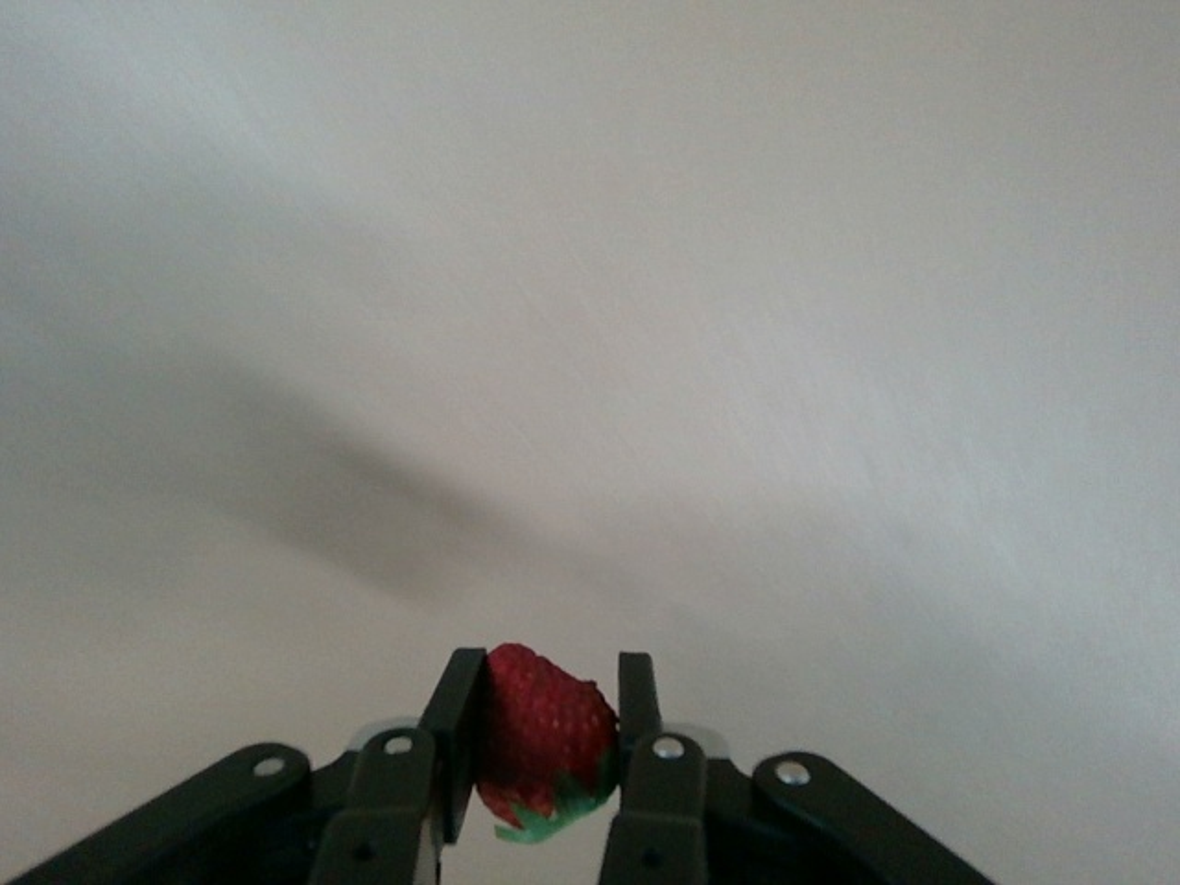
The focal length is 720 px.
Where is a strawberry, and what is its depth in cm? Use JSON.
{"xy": [541, 736], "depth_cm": 13.2}
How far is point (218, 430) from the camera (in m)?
0.23
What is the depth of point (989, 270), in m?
0.24
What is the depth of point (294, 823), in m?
0.10
